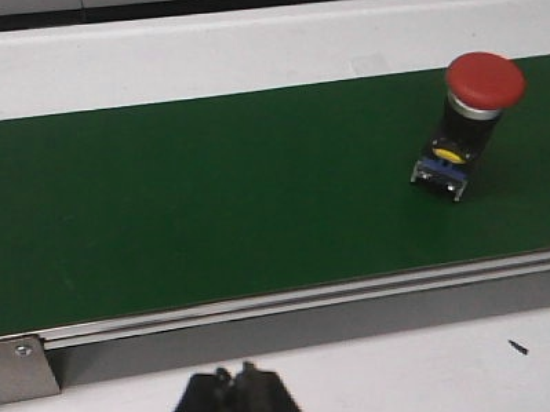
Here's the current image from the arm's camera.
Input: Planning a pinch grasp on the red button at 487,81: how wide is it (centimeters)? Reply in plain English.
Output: The red button at 487,81: about 3.8 cm.
